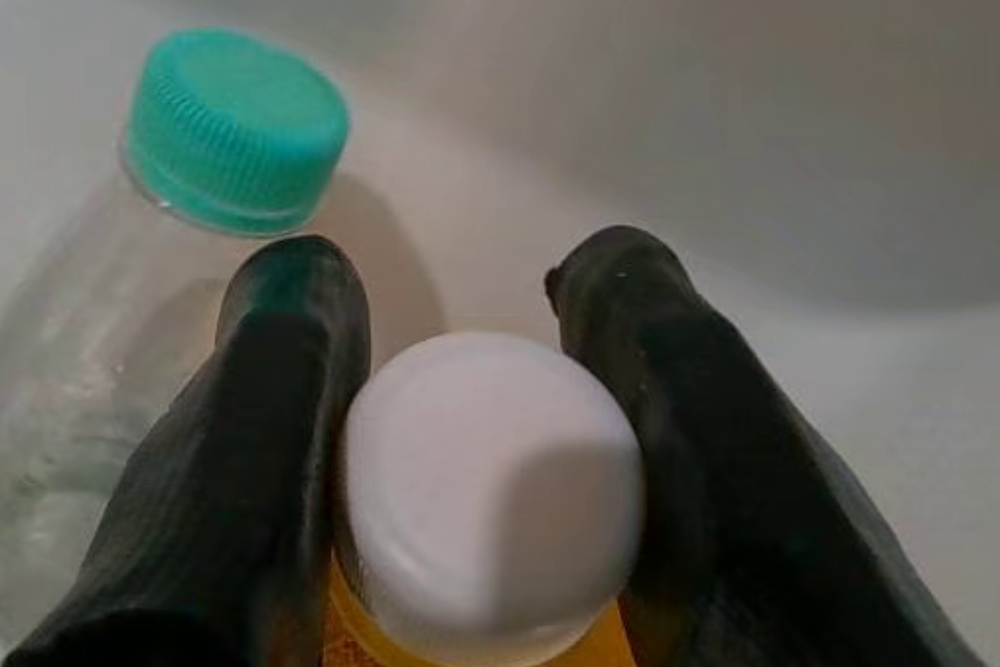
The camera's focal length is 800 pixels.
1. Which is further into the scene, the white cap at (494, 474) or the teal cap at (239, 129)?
The teal cap is further.
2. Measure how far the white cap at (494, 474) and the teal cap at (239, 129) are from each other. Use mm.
It's about 55 millimetres.
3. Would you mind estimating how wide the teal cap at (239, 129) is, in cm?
About 2.7 centimetres across.
